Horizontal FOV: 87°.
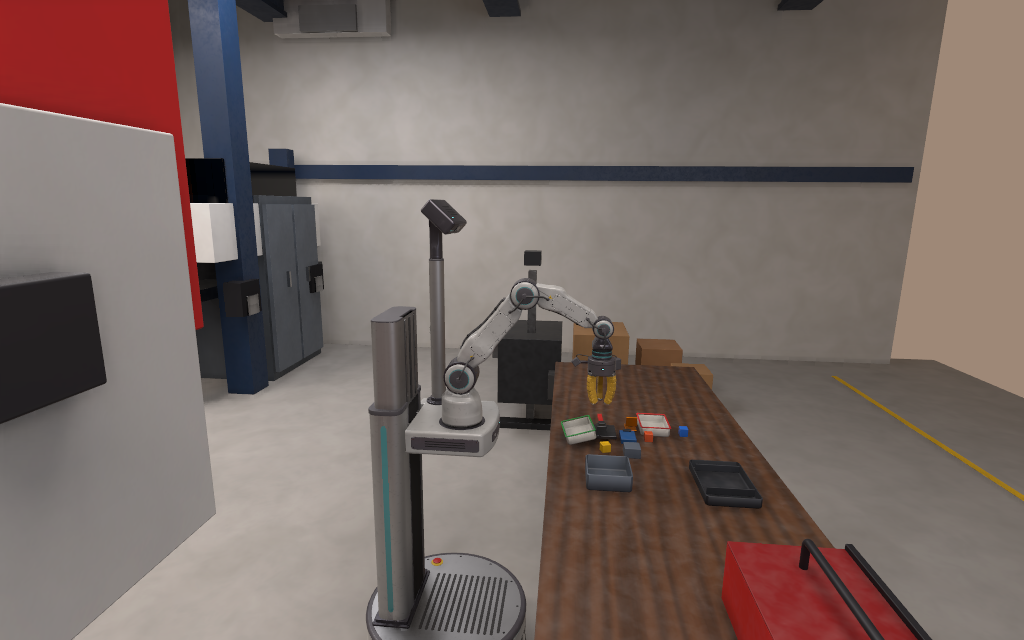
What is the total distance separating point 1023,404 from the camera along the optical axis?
4.70m

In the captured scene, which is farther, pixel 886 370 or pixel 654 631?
pixel 886 370

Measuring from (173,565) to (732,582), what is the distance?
8.334 feet

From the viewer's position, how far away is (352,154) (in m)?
5.99

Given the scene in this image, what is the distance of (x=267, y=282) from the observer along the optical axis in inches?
194.20

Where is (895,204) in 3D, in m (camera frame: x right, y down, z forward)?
(3.907, -1.177, 5.541)

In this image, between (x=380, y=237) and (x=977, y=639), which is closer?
(x=977, y=639)

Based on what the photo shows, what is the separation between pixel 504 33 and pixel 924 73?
412.5 cm

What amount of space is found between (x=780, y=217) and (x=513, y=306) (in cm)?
498.1

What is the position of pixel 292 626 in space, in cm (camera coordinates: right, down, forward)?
(-87.0, 121.5, 215.7)

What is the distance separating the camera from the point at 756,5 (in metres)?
5.30

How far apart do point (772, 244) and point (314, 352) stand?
5.03 meters

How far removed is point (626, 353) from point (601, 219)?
6.355 ft

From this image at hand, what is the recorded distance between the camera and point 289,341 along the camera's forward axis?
5.27 m

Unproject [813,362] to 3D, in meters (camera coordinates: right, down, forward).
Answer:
(3.276, 0.462, 5.909)

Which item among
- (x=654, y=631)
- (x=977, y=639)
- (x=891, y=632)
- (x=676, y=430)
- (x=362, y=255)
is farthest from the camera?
(x=362, y=255)

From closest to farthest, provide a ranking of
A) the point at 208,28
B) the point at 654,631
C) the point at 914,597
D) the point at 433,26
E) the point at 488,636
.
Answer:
the point at 654,631
the point at 488,636
the point at 914,597
the point at 208,28
the point at 433,26

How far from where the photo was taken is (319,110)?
5.92m

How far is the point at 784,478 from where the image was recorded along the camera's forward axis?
11.074ft

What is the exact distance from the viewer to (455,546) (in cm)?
267.1

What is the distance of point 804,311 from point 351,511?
5077 millimetres

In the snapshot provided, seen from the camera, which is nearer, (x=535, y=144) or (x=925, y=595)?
(x=925, y=595)

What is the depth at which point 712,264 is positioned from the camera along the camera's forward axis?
5.84m
